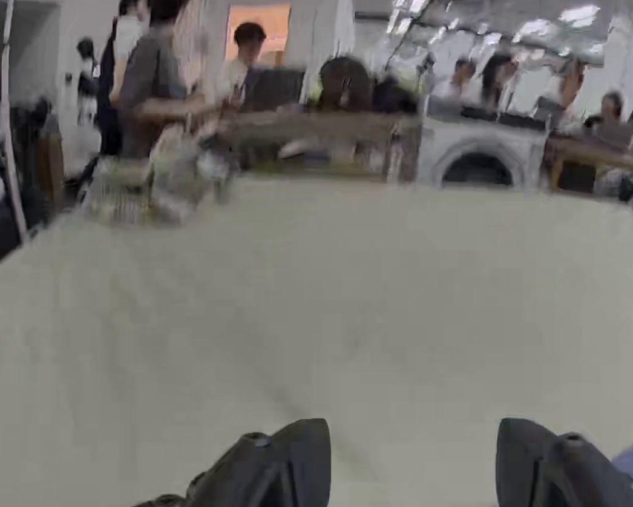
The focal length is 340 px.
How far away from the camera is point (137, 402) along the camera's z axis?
0.35 m

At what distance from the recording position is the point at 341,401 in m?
0.36

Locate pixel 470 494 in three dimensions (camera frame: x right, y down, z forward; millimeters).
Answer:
(125, 219, 236)

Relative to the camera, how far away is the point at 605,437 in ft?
0.84

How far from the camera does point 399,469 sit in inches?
10.81

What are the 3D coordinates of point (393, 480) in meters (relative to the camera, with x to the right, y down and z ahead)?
(0.058, 0.206, 0.262)

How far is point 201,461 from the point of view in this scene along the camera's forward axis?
283mm

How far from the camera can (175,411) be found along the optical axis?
341mm

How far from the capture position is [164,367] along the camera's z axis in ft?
1.35

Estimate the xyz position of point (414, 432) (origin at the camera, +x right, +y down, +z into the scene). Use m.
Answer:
(0.094, 0.187, 0.316)

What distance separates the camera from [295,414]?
1.132ft

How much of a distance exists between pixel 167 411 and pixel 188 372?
0.228 feet

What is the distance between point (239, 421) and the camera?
0.34m
